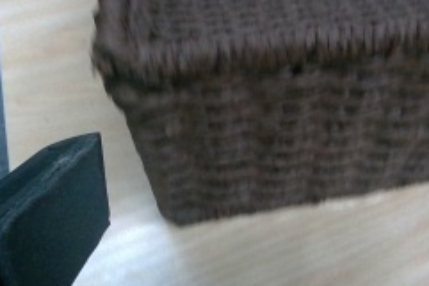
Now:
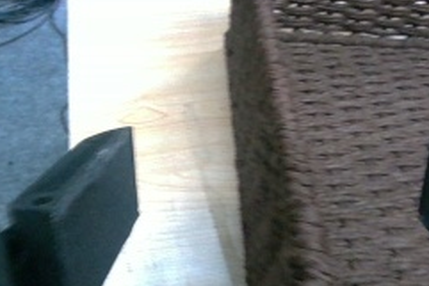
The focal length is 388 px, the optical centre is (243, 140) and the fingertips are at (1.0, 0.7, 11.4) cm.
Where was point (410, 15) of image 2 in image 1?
out of view
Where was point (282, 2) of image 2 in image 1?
out of view
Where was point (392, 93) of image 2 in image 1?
[285, 0]
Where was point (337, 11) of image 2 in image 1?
out of view
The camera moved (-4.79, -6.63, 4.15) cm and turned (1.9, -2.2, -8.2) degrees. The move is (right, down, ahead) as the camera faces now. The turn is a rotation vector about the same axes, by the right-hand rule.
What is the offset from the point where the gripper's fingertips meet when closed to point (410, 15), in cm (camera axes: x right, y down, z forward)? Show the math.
In image 1: out of view, so can't triangulate
Depth ≈ 30.7 cm
Right of the camera ≈ 13.3 cm
Down from the camera ≈ -10.1 cm
From the fingertips = (right, down, depth) − fingertips = (13.3, -10.1, 30.7) − (1.0, 0.7, 11.4) = (12.3, -10.8, 19.3) cm
If I closed now, would that point be between the fingertips? no
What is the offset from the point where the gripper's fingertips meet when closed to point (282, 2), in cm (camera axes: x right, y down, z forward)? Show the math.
In image 1: out of view, so can't triangulate
Depth ≈ 29.4 cm
Right of the camera = (x − centre x) × depth / focal length = (282 − 243) × 29.4 / 388 = 3.0 cm
Down from the camera = (y − centre y) × depth / focal length = (2 − 140) × 29.4 / 388 = -10.5 cm
From the fingertips = (right, down, depth) − fingertips = (3.0, -10.5, 29.4) − (1.0, 0.7, 11.4) = (2.0, -11.2, 18.0) cm
If I closed now, would that point be between the fingertips? no
